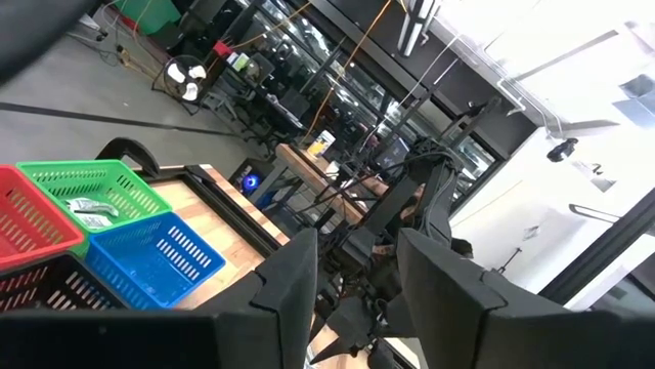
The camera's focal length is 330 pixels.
Lateral shift needed to align the end effector with the blue bin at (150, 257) in meters? Use signs: + is right.
-0.259
Camera distance of the blue bin in meters?
0.457
